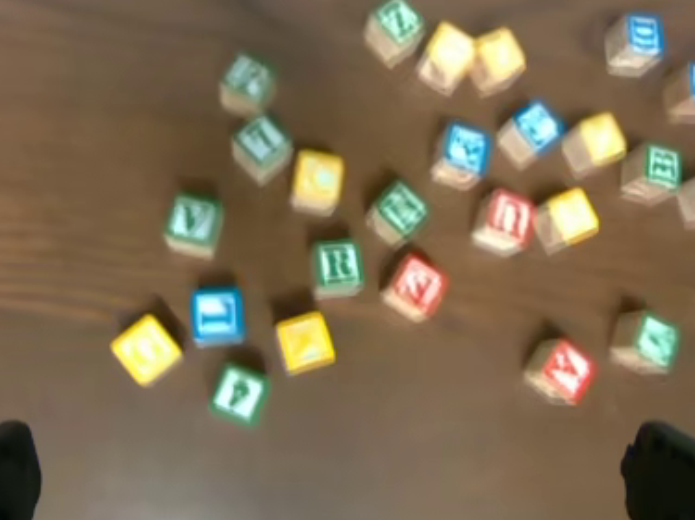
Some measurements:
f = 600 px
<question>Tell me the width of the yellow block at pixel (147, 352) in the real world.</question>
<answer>0.032 m.</answer>
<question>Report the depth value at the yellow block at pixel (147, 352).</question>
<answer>0.360 m.</answer>
